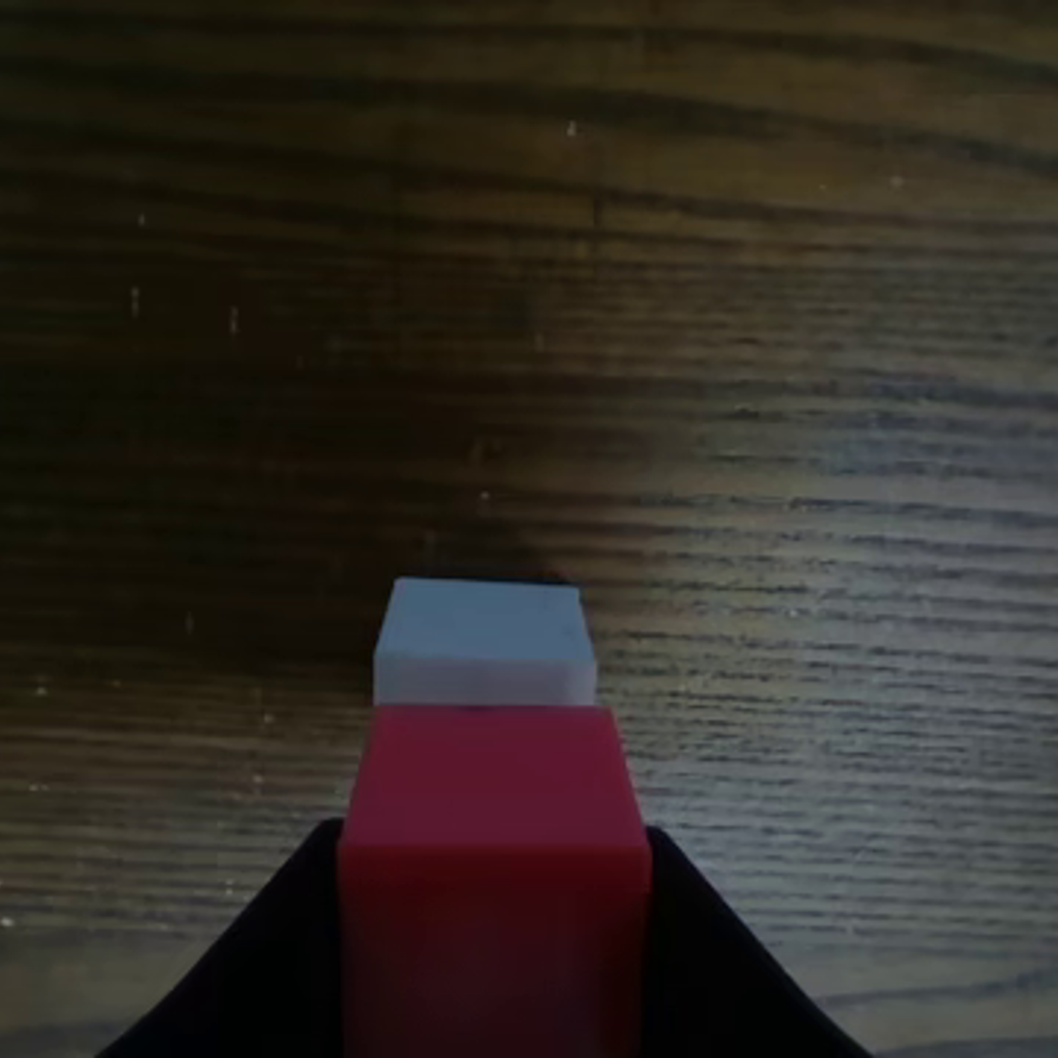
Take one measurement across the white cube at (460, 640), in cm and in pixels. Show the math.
True size ≈ 2.6 cm
Opposite edges: (377, 640), (589, 640)
Apparent size = 589 − 377 = 212 px
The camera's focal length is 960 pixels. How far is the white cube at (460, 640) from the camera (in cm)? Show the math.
Distance = focal length × true size / apparent size = 960 × 2.6 / 212 = 11.8 cm
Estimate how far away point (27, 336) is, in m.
0.126
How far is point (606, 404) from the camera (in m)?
0.128
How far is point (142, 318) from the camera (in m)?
0.126
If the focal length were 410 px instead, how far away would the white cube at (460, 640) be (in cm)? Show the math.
Distance = focal length × true size / apparent size = 410 × 2.6 / 212 = 5.0 cm
